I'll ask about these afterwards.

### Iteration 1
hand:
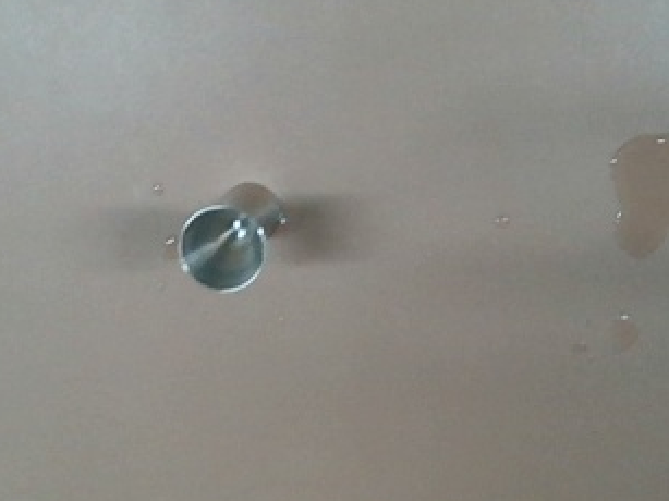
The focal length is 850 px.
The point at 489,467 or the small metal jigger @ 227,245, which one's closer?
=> The small metal jigger @ 227,245.

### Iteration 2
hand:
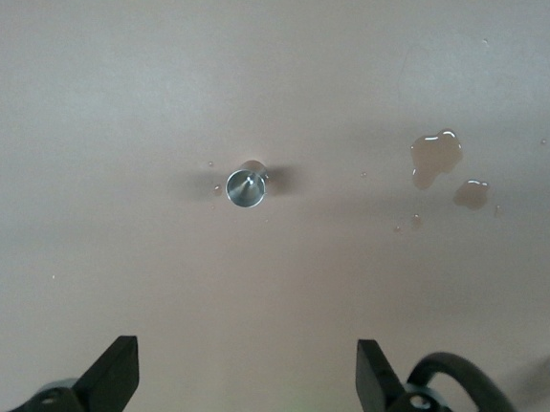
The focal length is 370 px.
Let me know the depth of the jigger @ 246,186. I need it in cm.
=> About 46.4 cm.

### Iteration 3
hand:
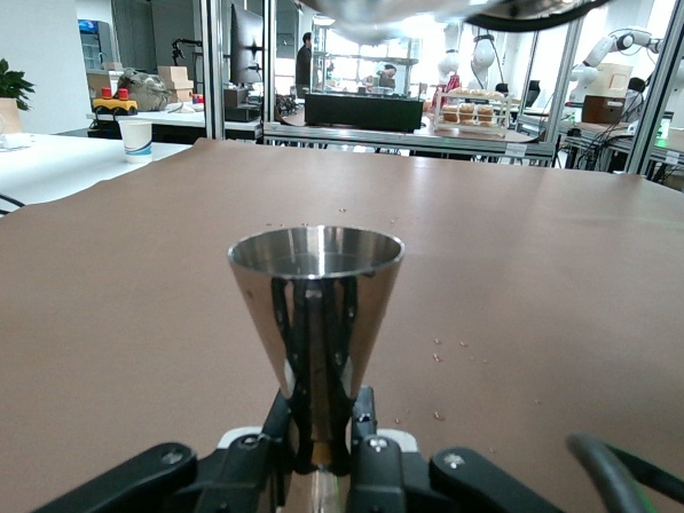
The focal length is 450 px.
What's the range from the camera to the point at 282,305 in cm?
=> About 10.3 cm.
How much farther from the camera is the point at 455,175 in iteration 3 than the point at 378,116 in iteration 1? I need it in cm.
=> 45.8 cm.
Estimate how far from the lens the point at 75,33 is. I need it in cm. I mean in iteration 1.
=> About 54.9 cm.
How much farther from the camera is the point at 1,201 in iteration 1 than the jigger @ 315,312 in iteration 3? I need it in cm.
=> 47.2 cm.
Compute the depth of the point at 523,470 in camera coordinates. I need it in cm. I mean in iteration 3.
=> About 23.8 cm.
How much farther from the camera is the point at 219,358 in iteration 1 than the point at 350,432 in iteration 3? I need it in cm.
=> 45.8 cm.
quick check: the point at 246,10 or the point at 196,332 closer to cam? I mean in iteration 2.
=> The point at 246,10.
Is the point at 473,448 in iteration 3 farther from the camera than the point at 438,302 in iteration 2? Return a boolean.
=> False
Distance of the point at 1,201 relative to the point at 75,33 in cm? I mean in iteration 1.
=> About 12.7 cm.
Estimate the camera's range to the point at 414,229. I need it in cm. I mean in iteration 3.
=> About 62.5 cm.
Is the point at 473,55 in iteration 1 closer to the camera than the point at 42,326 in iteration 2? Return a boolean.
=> True
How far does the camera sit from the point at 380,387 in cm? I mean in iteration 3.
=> About 29.8 cm.
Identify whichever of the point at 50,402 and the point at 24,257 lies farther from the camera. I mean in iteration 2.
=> The point at 24,257.
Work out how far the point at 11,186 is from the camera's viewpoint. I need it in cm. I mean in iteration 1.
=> About 57.2 cm.
